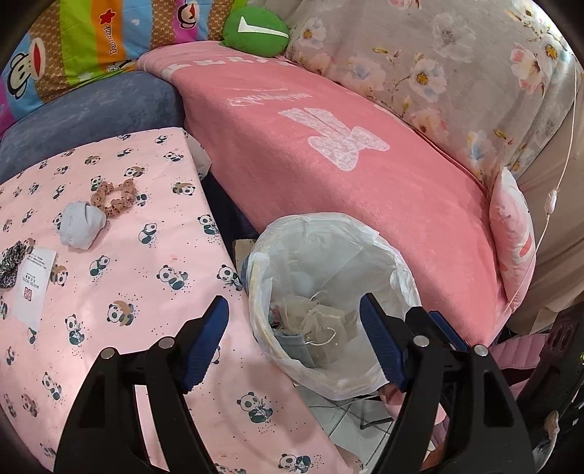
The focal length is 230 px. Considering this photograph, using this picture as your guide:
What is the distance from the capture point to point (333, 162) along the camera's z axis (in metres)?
0.390

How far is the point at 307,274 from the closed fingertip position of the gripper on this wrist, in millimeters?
324

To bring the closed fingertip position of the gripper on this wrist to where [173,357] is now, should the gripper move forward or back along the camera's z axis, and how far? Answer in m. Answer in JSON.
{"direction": "back", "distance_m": 0.062}

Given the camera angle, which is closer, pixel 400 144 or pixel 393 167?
pixel 393 167

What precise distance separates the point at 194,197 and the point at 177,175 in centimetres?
5.9

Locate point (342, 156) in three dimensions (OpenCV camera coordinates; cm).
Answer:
(9.7, -15.6, 41.2)

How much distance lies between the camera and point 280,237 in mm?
292

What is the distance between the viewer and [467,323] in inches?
11.83

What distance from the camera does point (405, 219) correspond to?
373mm

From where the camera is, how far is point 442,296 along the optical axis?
1.048 feet

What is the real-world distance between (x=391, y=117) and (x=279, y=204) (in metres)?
0.667

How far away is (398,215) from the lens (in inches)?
14.59

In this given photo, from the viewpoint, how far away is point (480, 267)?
1.259 ft

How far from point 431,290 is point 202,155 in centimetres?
59.8

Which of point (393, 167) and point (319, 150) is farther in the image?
point (393, 167)

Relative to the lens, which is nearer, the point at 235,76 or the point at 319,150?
the point at 319,150

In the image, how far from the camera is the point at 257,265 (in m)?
0.254

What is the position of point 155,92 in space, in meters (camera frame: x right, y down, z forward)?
(-0.430, -0.454, 0.498)

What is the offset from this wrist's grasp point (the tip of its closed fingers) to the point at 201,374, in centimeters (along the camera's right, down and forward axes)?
(-3.8, 2.3, -5.4)

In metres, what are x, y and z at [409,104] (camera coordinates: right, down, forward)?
(0.480, -0.545, 0.718)

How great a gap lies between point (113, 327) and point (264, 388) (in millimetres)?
173

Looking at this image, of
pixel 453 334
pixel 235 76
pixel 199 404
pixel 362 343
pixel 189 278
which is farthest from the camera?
pixel 235 76

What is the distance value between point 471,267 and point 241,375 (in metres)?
0.479

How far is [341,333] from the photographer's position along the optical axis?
1.191 ft

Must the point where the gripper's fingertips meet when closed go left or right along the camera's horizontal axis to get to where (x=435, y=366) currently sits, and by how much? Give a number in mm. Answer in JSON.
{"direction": "right", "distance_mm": 51}

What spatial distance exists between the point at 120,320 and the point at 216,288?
122mm

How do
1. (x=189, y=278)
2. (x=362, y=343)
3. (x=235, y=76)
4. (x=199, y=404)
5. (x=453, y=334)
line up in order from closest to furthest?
1. (x=453, y=334)
2. (x=199, y=404)
3. (x=189, y=278)
4. (x=362, y=343)
5. (x=235, y=76)
